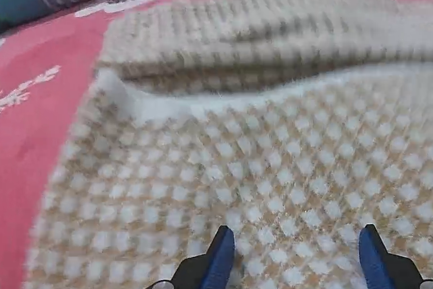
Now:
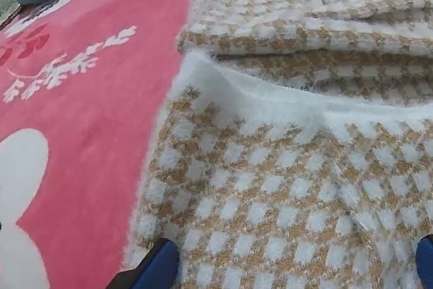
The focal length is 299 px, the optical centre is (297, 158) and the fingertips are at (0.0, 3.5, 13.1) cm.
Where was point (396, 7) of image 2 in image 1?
[256, 29]
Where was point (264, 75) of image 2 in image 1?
[154, 89]
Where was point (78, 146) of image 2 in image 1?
[16, 158]
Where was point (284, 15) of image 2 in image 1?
[169, 45]
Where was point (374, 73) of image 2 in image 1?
[236, 79]
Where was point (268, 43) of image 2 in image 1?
[156, 66]
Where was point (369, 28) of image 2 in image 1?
[230, 47]
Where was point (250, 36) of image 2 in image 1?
[142, 62]
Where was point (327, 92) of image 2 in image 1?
[199, 95]
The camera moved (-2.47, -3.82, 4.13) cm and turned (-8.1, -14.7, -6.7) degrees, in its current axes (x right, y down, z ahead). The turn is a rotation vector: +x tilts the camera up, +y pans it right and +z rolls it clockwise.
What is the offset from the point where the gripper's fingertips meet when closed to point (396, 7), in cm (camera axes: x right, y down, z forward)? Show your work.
Same point in image 1: (256, 29)
Lens distortion: too large to triangulate
Depth ~ 16.3 cm
Right of the camera ~ 6.2 cm
Down from the camera ~ -9.5 cm
From the fingertips = (right, down, depth) - fingertips = (6.2, -9.5, 16.3) - (0.0, 3.5, 13.1) = (6.2, -13.0, 3.2) cm
Between the fingers? no
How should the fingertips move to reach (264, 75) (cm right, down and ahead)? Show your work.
Same point in image 1: (154, 89)
Lens distortion: too large to triangulate
Depth ~ 14.8 cm
Right of the camera ~ -1.7 cm
Down from the camera ~ -4.3 cm
From the fingertips = (right, down, depth) - fingertips = (-1.7, -4.3, 14.8) - (0.0, 3.5, 13.1) = (-1.7, -7.8, 1.7) cm
Between the fingers? no
